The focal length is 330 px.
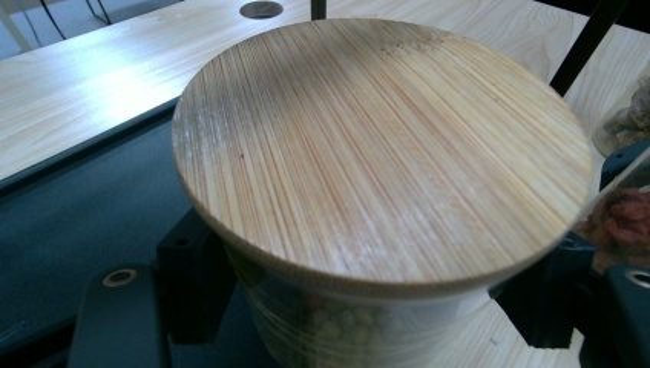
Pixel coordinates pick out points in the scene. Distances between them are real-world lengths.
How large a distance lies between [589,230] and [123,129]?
26.7cm

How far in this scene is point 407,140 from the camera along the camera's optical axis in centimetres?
6.1

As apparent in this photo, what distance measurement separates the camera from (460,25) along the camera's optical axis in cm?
35.5

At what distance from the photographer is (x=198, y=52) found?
313 millimetres

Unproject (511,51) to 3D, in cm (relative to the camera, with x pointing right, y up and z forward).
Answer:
(18.0, 12.9, 32.0)

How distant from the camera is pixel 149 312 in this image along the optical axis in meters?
0.055

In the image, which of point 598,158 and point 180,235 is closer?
point 180,235

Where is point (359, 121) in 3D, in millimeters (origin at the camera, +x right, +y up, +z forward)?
(7, 12, 64)

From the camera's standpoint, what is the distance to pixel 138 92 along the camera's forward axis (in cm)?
27.3

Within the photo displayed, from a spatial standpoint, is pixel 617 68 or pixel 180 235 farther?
pixel 617 68

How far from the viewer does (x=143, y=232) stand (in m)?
0.175

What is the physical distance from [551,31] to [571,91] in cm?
11.1

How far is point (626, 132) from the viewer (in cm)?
21.9

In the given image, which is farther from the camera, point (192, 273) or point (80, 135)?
point (80, 135)

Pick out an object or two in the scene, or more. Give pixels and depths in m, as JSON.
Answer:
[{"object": "bamboo lid", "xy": [376, 144], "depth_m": 0.060}]

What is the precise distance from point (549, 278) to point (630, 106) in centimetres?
23.6

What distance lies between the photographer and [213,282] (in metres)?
0.074

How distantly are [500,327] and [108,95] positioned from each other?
0.317m
